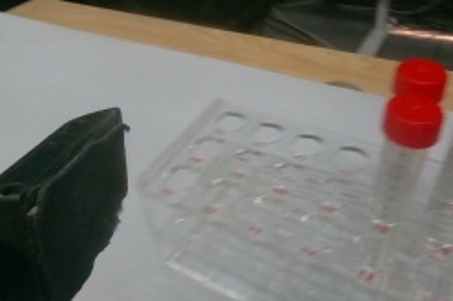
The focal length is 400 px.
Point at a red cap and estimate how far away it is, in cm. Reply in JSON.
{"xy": [413, 112], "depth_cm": 14.1}
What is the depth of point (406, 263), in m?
0.154
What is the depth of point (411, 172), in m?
0.151
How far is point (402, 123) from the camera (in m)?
0.138
